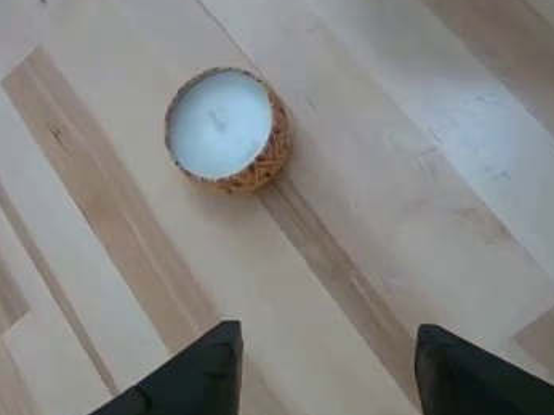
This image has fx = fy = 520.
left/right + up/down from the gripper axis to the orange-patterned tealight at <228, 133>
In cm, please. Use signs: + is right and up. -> -3.8, 2.0
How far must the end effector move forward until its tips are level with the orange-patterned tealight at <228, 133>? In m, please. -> 0.174
